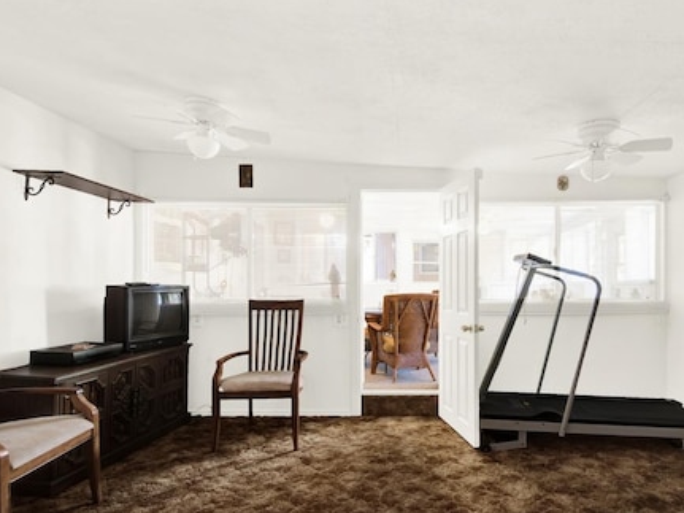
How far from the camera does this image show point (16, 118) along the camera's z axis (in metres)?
3.38

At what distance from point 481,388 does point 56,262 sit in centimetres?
340

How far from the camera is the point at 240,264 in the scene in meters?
4.66

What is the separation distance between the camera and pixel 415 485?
283 cm

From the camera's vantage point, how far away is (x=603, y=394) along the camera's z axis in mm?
4183

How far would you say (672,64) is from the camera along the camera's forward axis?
2.11 meters

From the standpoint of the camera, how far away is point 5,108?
3.30 metres

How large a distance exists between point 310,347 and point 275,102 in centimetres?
229

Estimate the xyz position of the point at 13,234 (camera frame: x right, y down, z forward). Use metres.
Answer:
(-2.05, -0.13, 3.31)

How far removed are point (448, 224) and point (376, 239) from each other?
4.70 m

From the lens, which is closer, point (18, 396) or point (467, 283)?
point (18, 396)

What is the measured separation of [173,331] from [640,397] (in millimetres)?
4204

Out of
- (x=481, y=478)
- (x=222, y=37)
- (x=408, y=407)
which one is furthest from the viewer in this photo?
(x=408, y=407)

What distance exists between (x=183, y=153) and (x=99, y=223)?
0.96 m

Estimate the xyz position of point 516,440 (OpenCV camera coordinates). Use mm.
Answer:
(1353, 1423, 3404)

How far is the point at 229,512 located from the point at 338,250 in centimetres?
248

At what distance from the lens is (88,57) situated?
273 cm

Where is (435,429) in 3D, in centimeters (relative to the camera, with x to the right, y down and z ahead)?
(82, 149, 389)

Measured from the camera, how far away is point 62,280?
3731mm

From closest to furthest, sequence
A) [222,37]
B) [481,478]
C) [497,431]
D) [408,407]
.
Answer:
[222,37] → [481,478] → [497,431] → [408,407]

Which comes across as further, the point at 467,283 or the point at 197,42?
the point at 467,283

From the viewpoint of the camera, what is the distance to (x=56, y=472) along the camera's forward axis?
2.93 m
